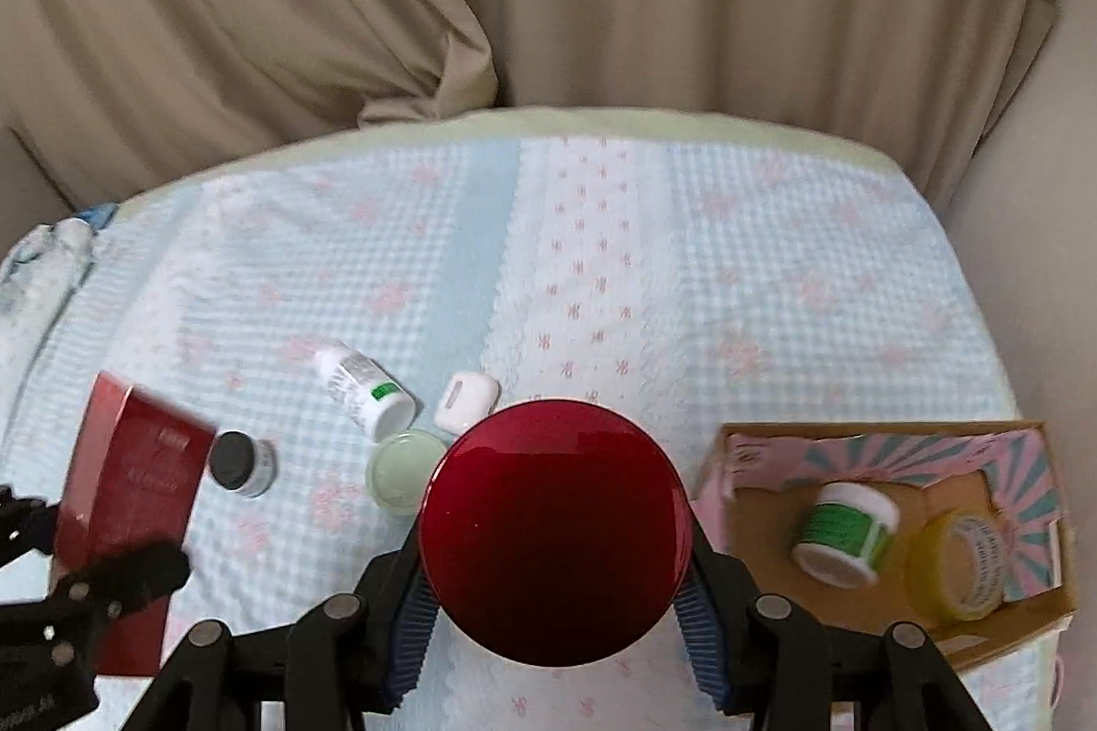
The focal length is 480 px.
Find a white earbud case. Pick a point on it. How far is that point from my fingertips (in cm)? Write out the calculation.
Where the fingertips would meet: pixel (558, 524), depth: about 12.9 cm
White earbud case: pixel (466, 400), depth: about 37.8 cm
Ahead = object depth - fingertip depth = 37.8 - 12.9 = 24.9 cm
Right of the fingertips: about -7.1 cm
Down from the fingertips: about -2.9 cm
Total distance = sqrt(ahead^2 + right^2 + down^2) = sqrt(24.9^2 + (-7.1)^2 + (-2.9)^2) = 26.1 cm
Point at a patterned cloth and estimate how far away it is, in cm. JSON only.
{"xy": [750, 294], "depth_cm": 40.9}
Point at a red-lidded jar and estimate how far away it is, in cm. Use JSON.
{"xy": [554, 529], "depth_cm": 8.2}
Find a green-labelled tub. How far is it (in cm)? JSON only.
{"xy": [845, 523], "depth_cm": 25.3}
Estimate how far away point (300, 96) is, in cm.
63.4
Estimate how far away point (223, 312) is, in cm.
46.4
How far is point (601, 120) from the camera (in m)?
0.57
